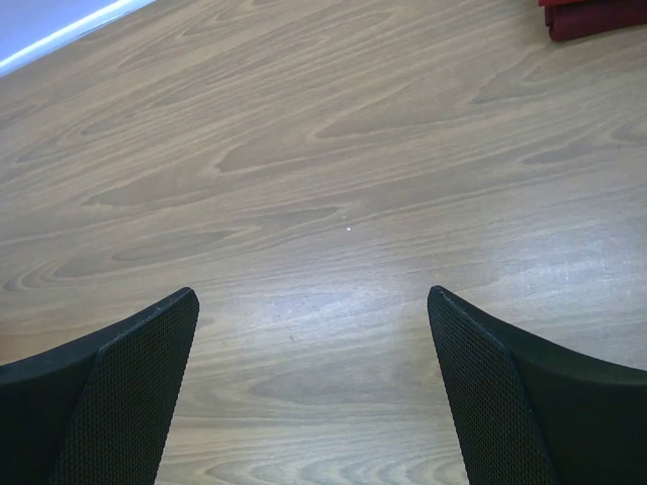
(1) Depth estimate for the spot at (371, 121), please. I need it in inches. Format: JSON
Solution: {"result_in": 13.4}
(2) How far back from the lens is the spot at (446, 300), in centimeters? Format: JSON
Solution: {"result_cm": 13.0}
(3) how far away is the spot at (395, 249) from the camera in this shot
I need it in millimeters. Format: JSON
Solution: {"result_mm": 314}
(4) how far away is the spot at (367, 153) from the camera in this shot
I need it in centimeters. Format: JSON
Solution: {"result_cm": 33.7}
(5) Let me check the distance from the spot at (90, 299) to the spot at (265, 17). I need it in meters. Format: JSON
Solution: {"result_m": 0.353}
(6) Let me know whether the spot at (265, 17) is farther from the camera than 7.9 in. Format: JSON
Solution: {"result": true}
